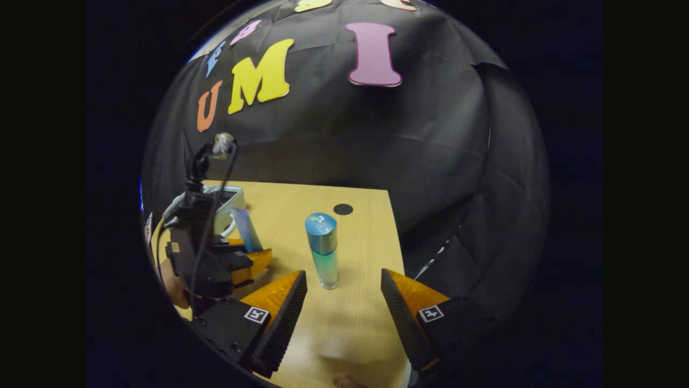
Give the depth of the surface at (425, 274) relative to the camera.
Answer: 95.2 cm
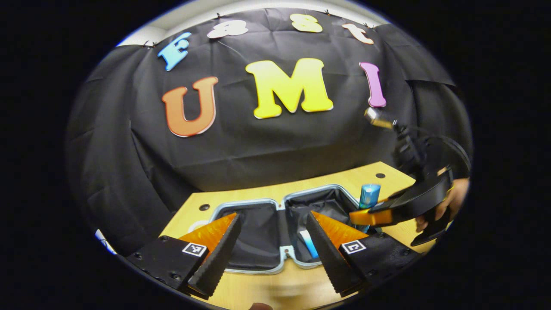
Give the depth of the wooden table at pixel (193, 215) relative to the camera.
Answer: 40.9 cm
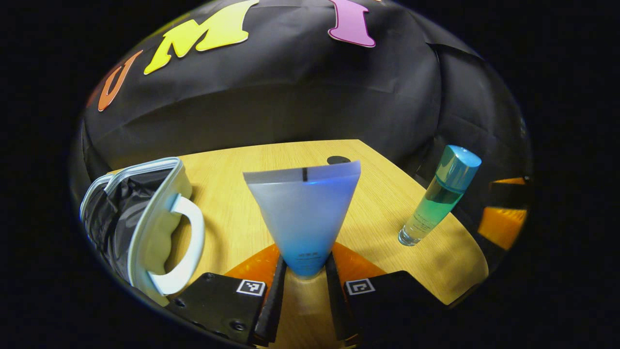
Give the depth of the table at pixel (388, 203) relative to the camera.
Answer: 24.3 cm
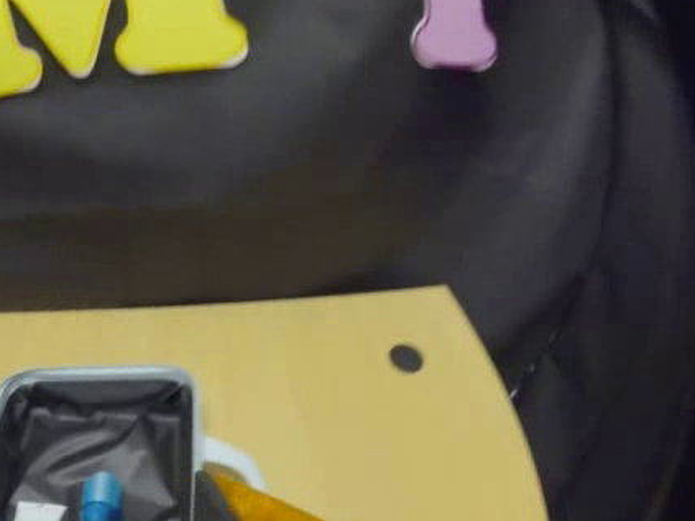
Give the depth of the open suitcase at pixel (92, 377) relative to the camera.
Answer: 52.0 cm
